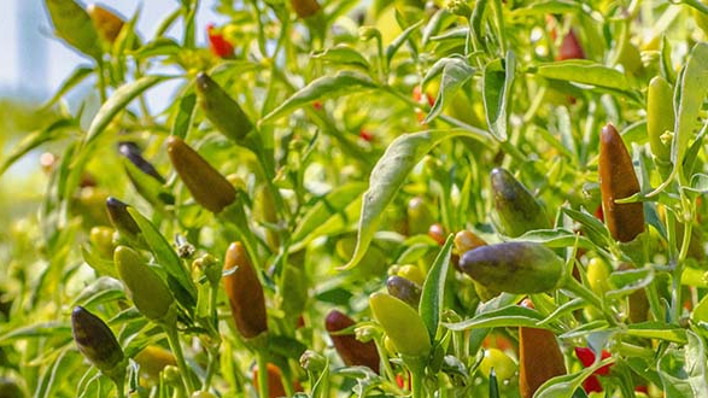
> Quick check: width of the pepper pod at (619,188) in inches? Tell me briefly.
0.4in
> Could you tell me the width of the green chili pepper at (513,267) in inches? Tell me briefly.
roughly 0.5in
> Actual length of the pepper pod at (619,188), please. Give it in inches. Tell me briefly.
I'd put the pepper pod at (619,188) at 1.2in.
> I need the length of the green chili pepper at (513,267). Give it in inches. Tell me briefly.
I'd guess 1.0in.
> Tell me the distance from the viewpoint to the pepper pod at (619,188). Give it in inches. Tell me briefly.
Maybe 22.3in.
